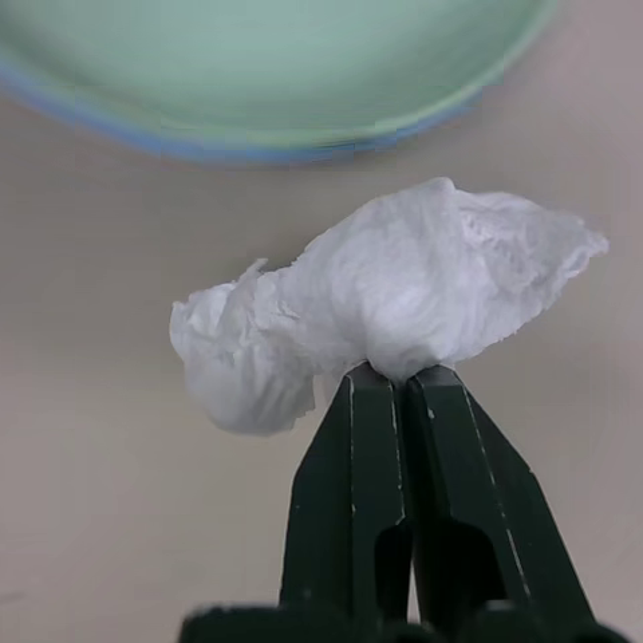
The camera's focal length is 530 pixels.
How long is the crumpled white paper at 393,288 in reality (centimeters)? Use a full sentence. The length of the crumpled white paper at 393,288 is about 8.1 centimeters.
